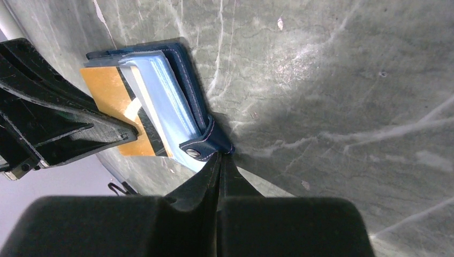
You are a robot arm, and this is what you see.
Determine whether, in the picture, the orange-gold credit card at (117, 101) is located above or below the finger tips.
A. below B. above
B. above
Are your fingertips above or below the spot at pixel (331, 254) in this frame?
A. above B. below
A. above
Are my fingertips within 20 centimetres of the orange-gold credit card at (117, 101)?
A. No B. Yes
B. Yes
